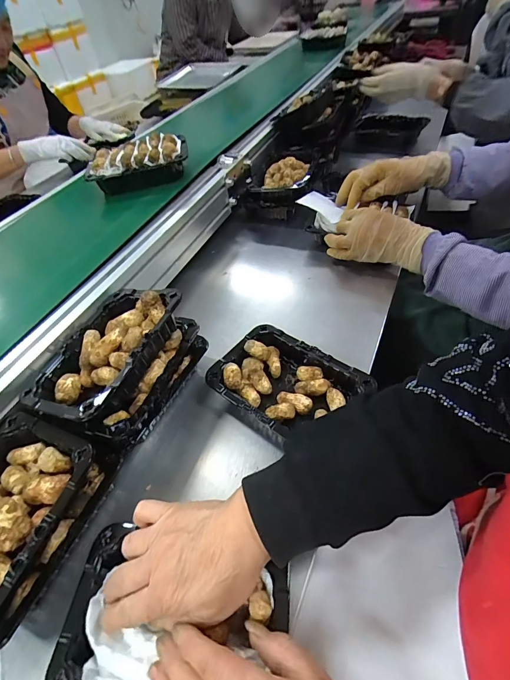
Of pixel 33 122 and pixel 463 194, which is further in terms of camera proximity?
pixel 33 122

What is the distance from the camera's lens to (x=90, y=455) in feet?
1.122

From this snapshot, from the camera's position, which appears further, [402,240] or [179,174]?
[179,174]

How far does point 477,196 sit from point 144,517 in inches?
29.64

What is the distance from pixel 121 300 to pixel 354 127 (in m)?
0.959

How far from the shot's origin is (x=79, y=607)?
30.4 centimetres

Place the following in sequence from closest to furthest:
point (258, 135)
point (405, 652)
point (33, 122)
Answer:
point (405, 652) < point (258, 135) < point (33, 122)

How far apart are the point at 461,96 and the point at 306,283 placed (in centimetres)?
58.0

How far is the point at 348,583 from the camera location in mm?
341

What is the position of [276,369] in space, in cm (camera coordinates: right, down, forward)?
(2.9, 4.0, 46.9)

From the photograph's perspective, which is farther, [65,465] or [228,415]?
[228,415]

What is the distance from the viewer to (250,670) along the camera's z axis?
0.761 ft

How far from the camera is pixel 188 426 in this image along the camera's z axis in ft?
1.482

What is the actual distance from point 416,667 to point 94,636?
0.266 metres

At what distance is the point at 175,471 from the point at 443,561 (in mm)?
302

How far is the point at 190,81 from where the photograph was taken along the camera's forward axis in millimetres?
1358

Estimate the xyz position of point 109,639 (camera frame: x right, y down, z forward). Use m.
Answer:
(-0.123, 0.253, 0.292)

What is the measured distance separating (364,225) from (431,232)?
0.102 meters

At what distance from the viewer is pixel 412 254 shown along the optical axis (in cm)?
52.4

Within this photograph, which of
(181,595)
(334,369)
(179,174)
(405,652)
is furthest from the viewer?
(179,174)

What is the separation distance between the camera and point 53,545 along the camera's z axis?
1.097 ft

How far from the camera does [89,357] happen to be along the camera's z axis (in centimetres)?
38.4

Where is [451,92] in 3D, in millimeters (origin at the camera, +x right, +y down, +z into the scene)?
(476, -600, 837)
